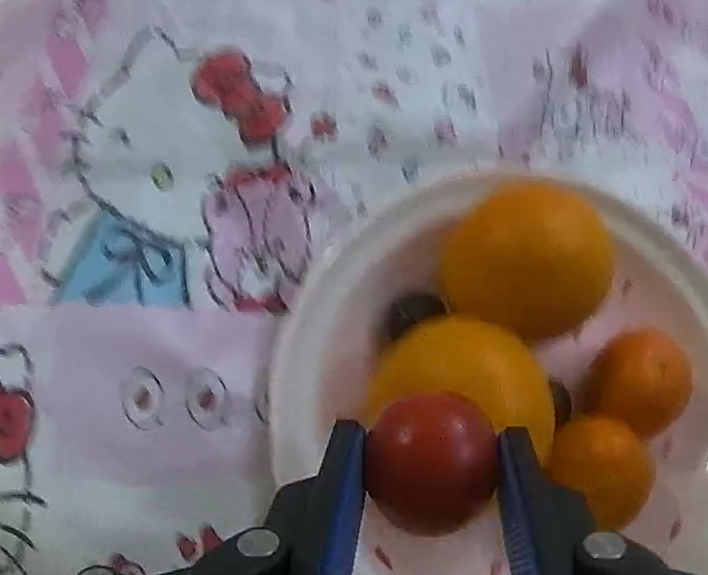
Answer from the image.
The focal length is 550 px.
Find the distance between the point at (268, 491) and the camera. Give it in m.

0.175

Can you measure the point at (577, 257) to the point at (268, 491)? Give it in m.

0.130

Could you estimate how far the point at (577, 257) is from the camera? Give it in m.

0.170

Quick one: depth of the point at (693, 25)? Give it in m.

0.289

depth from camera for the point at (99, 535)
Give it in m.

0.155

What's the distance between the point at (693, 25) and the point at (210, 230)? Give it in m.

0.333

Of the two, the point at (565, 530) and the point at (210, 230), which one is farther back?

point at (210, 230)

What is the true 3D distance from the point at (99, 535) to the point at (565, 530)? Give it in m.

0.149

